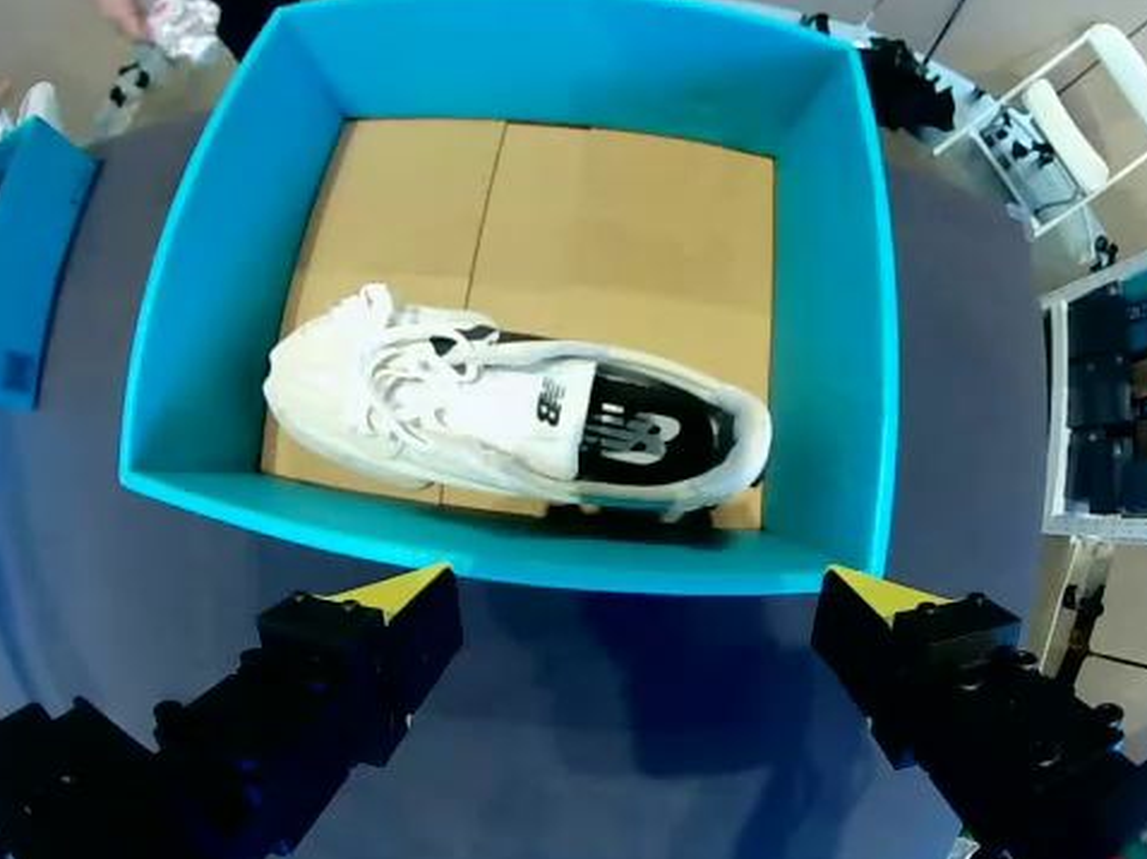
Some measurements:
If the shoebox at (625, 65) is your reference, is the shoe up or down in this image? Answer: Down
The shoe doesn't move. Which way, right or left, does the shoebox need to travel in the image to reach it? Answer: Left
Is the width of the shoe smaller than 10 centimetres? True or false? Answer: True
